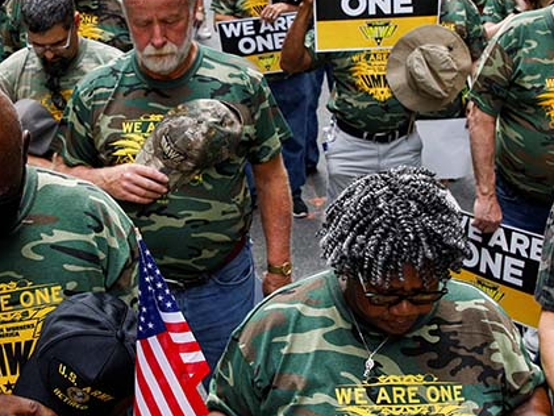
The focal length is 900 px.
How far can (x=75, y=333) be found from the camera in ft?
6.24

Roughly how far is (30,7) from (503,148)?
233 centimetres

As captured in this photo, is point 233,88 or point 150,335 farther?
point 233,88

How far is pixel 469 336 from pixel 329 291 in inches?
14.0

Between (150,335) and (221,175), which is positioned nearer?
(150,335)

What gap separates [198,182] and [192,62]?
0.48 metres

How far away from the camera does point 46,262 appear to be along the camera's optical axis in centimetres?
221

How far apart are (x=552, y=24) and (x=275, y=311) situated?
247 centimetres

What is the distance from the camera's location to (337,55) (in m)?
5.90

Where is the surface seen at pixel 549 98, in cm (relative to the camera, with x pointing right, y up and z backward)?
(121, 50, -412)

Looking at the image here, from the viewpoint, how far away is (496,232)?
3926 mm

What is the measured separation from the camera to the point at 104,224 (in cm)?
234

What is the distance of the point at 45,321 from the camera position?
1.97m

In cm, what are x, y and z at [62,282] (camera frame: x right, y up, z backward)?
(-53, -18, -222)

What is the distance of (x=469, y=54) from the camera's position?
5401 millimetres

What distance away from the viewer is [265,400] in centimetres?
231

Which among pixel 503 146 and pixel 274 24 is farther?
pixel 274 24

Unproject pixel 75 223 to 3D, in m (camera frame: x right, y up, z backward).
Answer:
(-0.52, -0.04, -2.27)

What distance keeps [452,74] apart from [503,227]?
1.48 m

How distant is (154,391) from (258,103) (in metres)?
1.45

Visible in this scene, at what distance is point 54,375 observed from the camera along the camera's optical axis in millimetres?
1899

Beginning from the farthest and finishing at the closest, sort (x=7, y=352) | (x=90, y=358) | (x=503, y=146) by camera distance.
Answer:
(x=503, y=146)
(x=7, y=352)
(x=90, y=358)

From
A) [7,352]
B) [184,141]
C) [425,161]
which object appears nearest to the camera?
[7,352]
